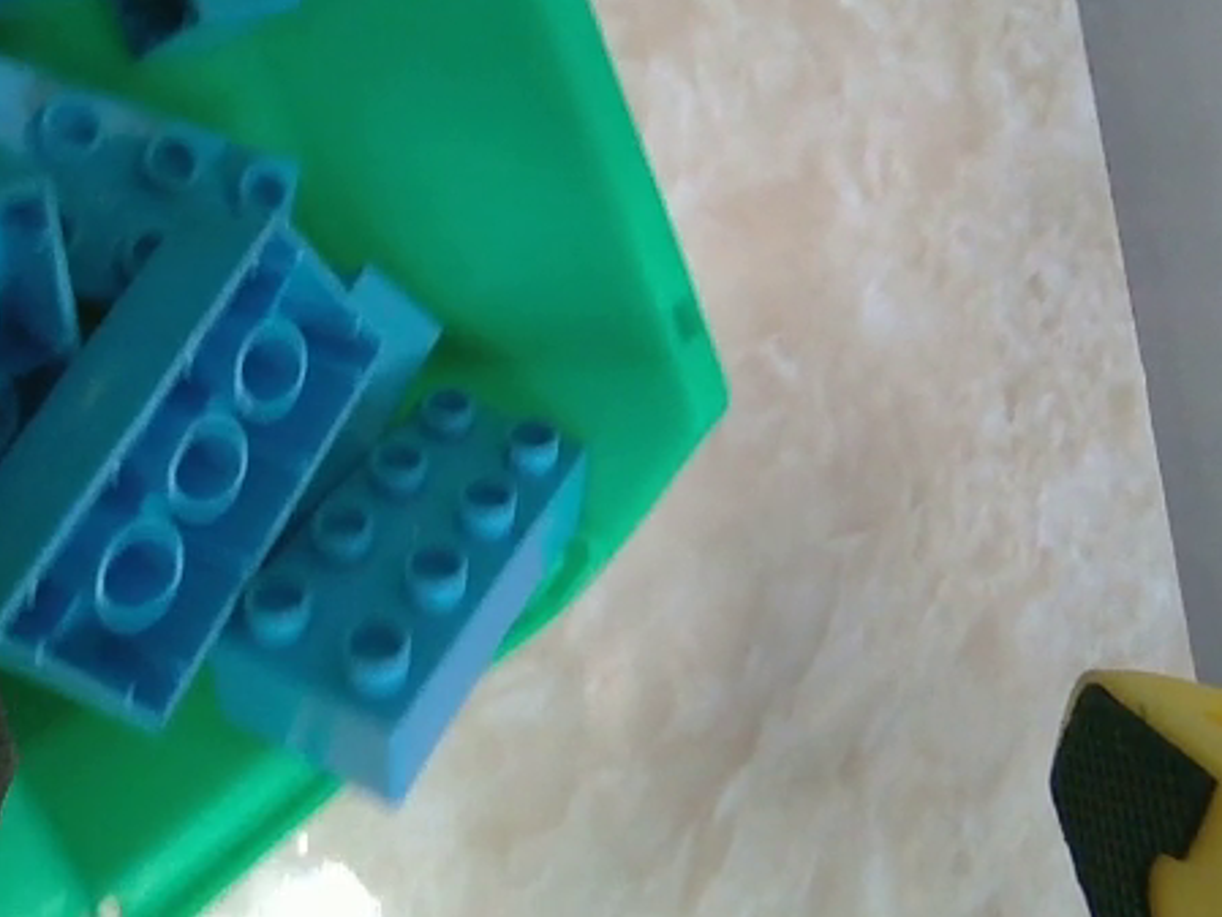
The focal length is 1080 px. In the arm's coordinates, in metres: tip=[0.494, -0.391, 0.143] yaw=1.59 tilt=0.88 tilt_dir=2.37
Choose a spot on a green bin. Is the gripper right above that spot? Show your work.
Green bin: at (510, 131)
Going straight down, the gripper lands at: (195, 619)
Offset right in the picture: about 0.041 m
Offset up in the picture: about 0.073 m
Picture right, in the arm's axes = (cos(yaw), sin(yaw)) = (cos(1.59), sin(1.59)) = (-0.019, 1.000)
Picture up, in the arm's axes = (-sin(yaw), cos(yaw)) = (-1.000, -0.019)
Move = offset right * picture right + offset up * picture up = 0.041 * (-0.019, 1.000) + 0.073 * (-1.000, -0.019) = (-0.074, 0.040) m
New position = tip + move = (0.494, -0.391) + (-0.074, 0.040) = (0.420, -0.351) m
Distance to move = sqrt((-0.074)^2 + 0.040^2) = 0.084 m
Lined up (within 0.02 m)? 0.084 >= 0.02, so no
